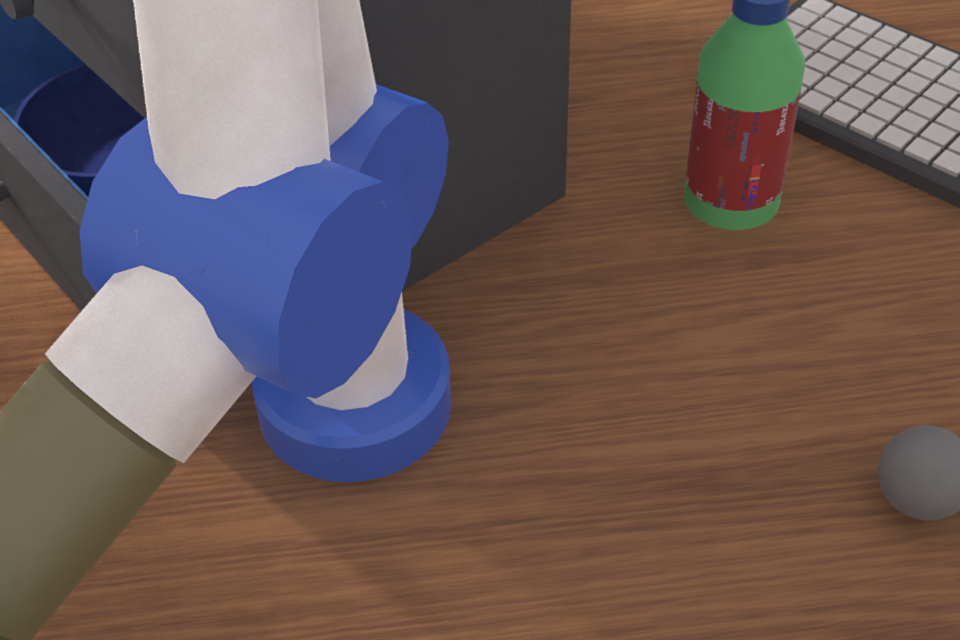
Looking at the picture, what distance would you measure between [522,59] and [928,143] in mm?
273

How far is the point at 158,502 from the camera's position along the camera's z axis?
658mm

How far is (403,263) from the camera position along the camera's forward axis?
46.6 centimetres

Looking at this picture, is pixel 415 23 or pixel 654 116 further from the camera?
pixel 654 116

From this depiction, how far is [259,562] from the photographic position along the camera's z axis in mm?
632

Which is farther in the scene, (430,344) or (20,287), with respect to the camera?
(20,287)

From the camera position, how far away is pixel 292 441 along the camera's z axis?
0.65m

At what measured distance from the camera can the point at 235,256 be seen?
0.41 m

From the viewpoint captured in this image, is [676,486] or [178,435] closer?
[178,435]

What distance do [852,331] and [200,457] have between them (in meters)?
0.36

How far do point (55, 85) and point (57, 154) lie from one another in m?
0.05

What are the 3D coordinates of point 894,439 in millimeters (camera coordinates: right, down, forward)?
(198, 57, 631)

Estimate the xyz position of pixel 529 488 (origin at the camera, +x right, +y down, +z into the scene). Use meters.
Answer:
(0.025, 0.084, 0.659)

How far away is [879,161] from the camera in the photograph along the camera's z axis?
814 mm

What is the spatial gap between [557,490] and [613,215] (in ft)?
0.68

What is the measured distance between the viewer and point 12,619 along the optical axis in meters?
0.42

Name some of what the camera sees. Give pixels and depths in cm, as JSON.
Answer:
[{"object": "bottle", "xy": [744, 116], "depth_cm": 72.7}]

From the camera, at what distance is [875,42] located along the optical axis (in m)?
0.89
